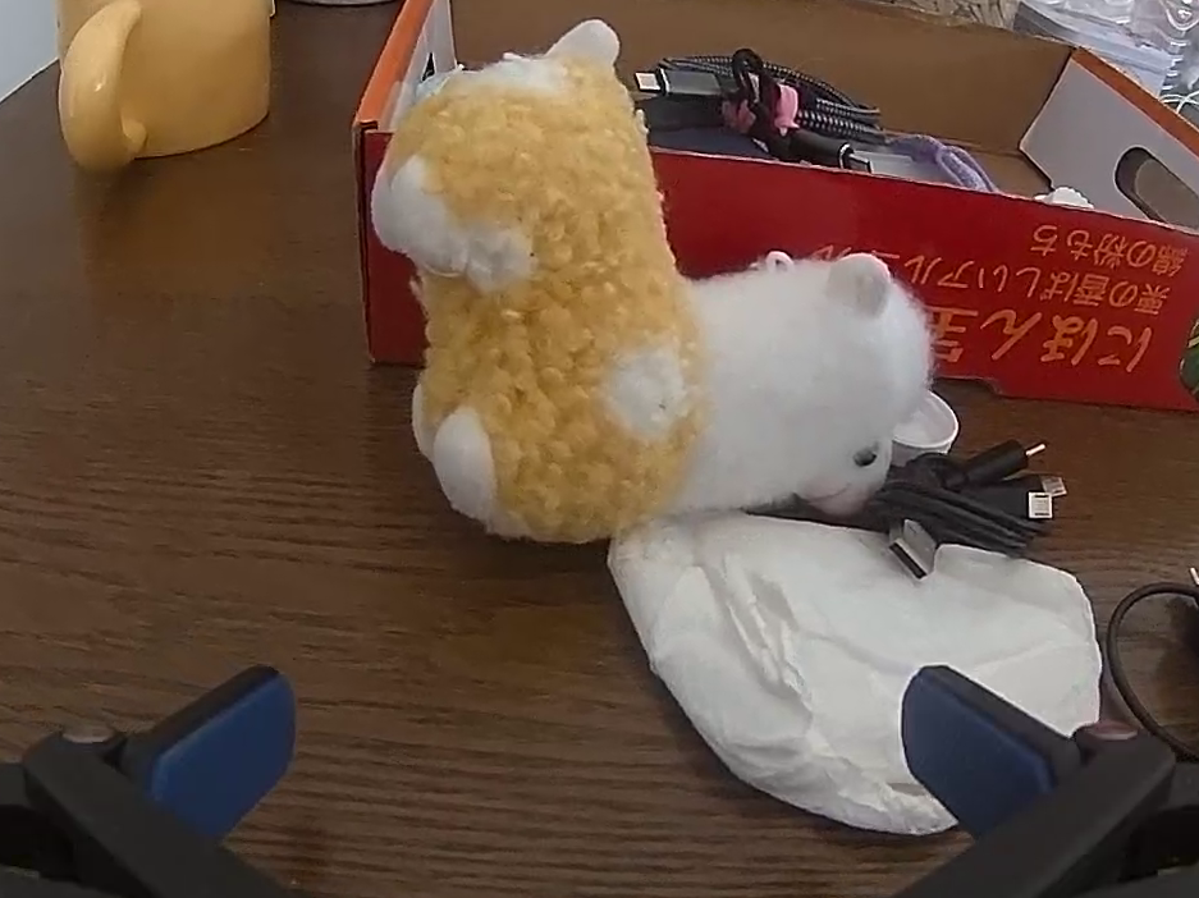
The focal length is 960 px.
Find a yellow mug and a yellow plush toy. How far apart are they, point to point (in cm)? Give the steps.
Yellow mug: at (169, 46), depth ~ 33.1 cm
Yellow plush toy: at (541, 301), depth ~ 17.8 cm
Offset in the image plane ~ 20.7 cm
Depth offset = 33.1 - 17.8 = 15.3 cm
Straight-line distance = sqrt(offset in the image plane**2 + depth offset**2) = sqrt(20.7**2 + 15.3**2) = 25.7 cm
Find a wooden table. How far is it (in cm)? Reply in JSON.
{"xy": [5, 456], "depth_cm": 22.0}
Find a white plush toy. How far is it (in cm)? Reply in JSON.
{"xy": [811, 379], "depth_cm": 20.2}
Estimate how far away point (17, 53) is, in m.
0.66
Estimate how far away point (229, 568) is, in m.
0.20
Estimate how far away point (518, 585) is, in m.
0.21
